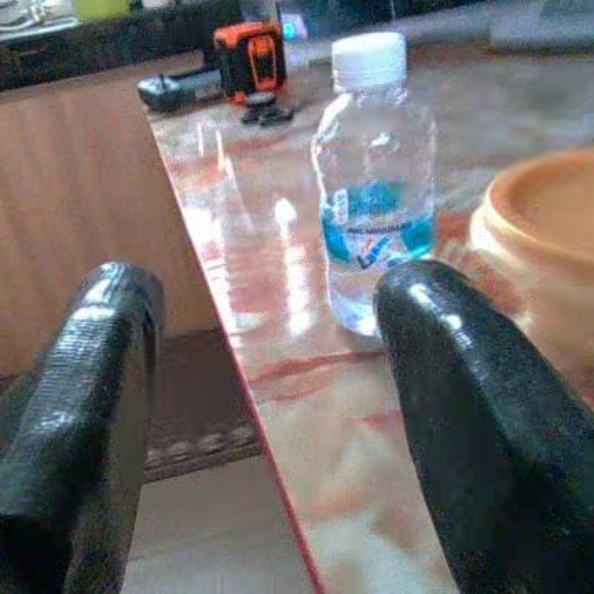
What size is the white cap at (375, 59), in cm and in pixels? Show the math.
Real span ~ 2.9 cm
Edge pixels: (333, 64), (404, 56)
Apparent span = sqrt((404 - 333)**2 + (64 - 56)**2) = 71 px
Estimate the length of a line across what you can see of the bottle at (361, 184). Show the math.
Real span ~ 5.1 cm
Edge pixels: (319, 184), (432, 184)
Apparent span = 432 - 319 = 113 px
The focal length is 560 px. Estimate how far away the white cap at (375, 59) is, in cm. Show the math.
Distance = focal length * real span / apparent span = 560 * 2.9 / 71 = 22.9 cm
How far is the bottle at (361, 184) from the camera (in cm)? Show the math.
Distance = focal length * real span / apparent span = 560 * 5.1 / 113 = 25.3 cm
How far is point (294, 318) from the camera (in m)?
0.304
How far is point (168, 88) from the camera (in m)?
0.793
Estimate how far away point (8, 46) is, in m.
1.060
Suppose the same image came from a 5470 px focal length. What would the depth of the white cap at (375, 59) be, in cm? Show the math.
Distance = focal length * real span / apparent span = 5470 * 2.9 / 71 = 223.4 cm
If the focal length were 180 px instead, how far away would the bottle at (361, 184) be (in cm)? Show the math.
Distance = focal length * real span / apparent span = 180 * 5.1 / 113 = 8.1 cm
